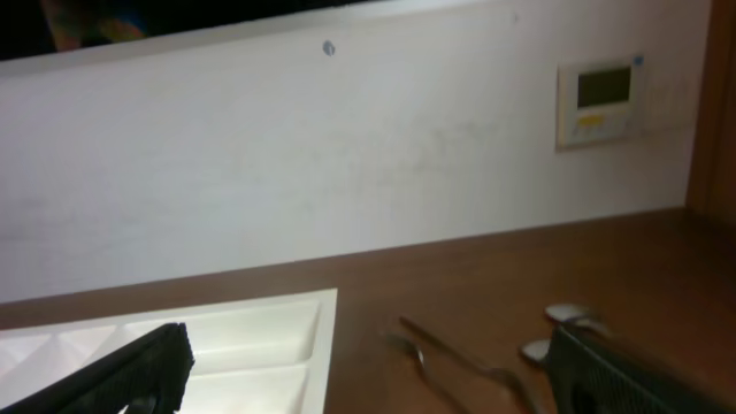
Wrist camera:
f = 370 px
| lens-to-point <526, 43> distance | 544 millimeters |
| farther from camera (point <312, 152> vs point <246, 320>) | point <312, 152> |
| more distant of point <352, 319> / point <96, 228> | point <96, 228> |
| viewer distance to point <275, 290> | 562 millimeters |
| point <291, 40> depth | 539 millimeters |
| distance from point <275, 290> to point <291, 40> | 368 millimeters |
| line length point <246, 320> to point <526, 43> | 539 millimeters |
